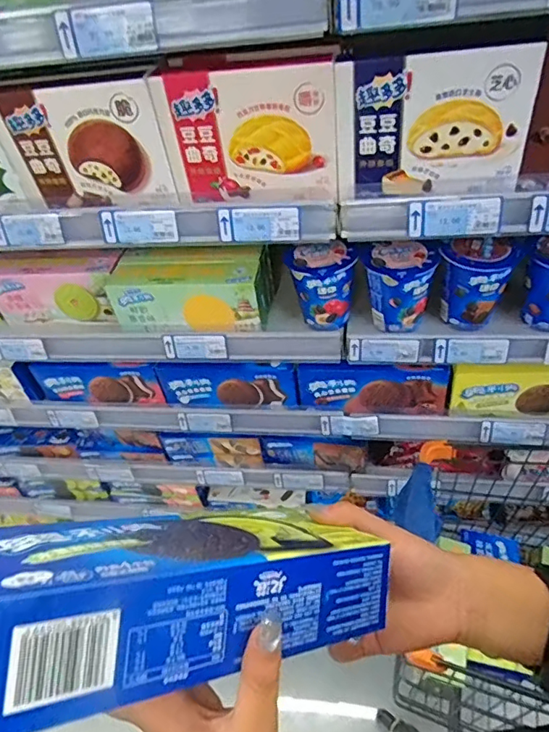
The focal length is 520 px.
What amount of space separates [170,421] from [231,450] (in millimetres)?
137

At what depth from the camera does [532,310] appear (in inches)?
26.78

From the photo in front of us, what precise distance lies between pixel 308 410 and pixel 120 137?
48.4 centimetres

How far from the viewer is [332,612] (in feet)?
0.897

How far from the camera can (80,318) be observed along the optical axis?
0.814 metres

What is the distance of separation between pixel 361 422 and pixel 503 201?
0.409 m

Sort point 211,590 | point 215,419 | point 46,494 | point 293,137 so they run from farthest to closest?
1. point 46,494
2. point 215,419
3. point 293,137
4. point 211,590

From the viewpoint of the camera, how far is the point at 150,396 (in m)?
0.885

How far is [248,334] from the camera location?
29.01 inches

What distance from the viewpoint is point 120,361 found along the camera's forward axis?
31.96 inches

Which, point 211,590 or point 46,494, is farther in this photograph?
point 46,494

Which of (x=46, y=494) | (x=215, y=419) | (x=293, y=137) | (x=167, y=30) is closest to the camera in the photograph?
(x=167, y=30)

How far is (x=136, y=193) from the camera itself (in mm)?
610

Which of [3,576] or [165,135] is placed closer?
[3,576]

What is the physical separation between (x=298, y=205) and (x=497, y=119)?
8.35 inches

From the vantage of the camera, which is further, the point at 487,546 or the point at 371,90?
the point at 487,546

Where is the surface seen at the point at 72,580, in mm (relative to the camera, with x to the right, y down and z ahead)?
(-77, 82, 197)

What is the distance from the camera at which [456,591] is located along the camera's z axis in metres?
0.329

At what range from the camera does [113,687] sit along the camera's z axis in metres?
0.200

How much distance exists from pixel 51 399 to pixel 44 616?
0.806m

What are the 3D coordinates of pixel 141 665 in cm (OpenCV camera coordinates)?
(-5.3, 11.9, 20.6)

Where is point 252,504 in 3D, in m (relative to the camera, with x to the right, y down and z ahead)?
(-0.048, 0.297, 1.113)

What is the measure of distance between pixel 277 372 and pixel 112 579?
1.976ft
